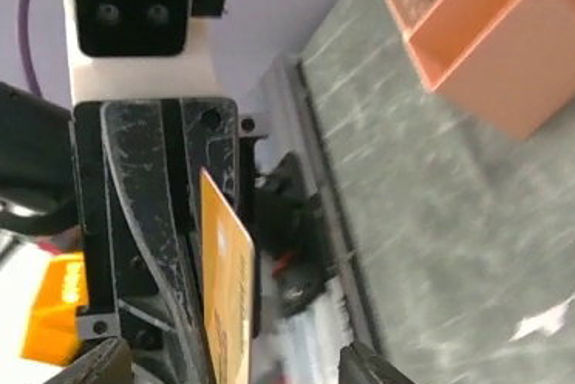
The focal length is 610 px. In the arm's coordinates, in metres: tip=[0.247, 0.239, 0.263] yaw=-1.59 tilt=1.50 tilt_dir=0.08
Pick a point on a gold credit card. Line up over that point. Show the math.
Gold credit card: at (232, 313)
Where the gripper would land: (246, 344)
Gap right in the picture: about -0.001 m
Gap up in the picture: about 0.008 m
Picture right, in the arm's axes = (cos(yaw), sin(yaw)) = (cos(-1.59), sin(-1.59)) = (-0.019, -1.000)
Picture up, in the arm's axes = (-sin(yaw), cos(yaw)) = (1.000, -0.019)
Move = gap right * picture right + gap up * picture up = -0.001 * (-0.019, -1.000) + 0.008 * (1.000, -0.019) = (0.008, 0.001) m
Target = tip + move = (0.247, 0.239) + (0.008, 0.001) = (0.255, 0.240) m
Length of the move = sqrt(0.008^2 + 0.001^2) = 0.008 m
Lined up before the move (within 0.02 m)? 0.008 < 0.02, so yes
